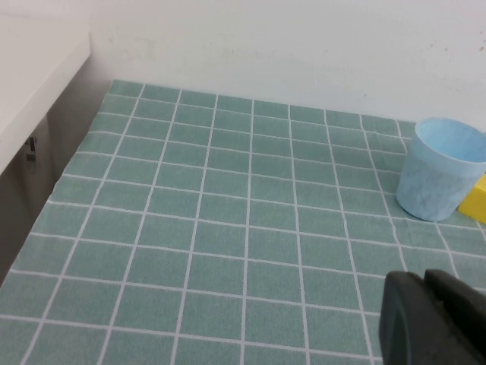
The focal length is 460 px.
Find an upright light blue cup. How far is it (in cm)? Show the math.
Position in the image: (439, 179)
Opposite edges: (429, 219), (458, 122)
Size in pixels = √((458 - 429)² + (219 - 122)²) = 101 px
Physical size ≈ 10.9 cm
Depth = focal length × physical size / size in pixels = 460 × 10.9 / 101 = 49.6 cm
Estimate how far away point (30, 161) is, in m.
0.628
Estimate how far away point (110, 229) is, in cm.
42.3
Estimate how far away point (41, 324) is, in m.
0.340
